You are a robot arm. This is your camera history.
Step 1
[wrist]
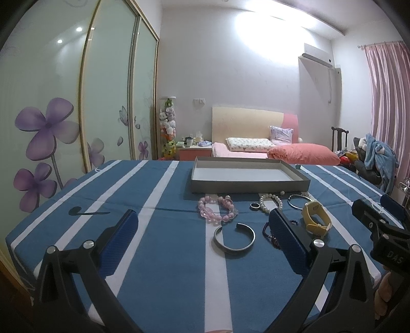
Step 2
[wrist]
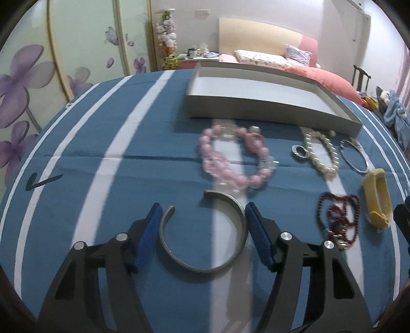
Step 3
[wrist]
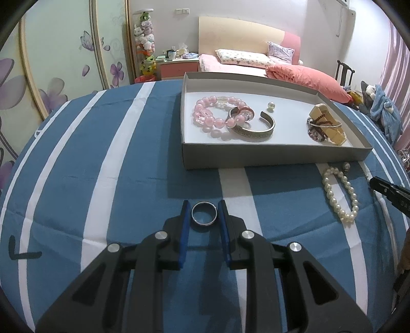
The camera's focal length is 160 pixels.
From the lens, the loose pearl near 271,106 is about twenty-four centimetres away.
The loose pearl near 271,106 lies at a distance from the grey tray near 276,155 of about fourteen centimetres.
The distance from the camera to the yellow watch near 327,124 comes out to nineteen centimetres.
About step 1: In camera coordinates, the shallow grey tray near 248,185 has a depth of thirty-seven centimetres.
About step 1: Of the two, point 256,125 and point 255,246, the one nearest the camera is point 255,246.
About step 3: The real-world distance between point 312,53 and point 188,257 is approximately two hundred ninety-seven centimetres.
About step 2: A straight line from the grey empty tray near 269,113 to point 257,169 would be nine centimetres long.
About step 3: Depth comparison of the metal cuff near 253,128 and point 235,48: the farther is point 235,48.
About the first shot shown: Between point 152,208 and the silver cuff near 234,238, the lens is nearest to the silver cuff near 234,238.
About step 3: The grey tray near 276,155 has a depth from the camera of fifteen centimetres.
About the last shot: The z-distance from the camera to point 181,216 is ten centimetres.
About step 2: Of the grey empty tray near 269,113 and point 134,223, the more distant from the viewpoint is the grey empty tray near 269,113.
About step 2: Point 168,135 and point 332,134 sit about twenty-five centimetres from each other.
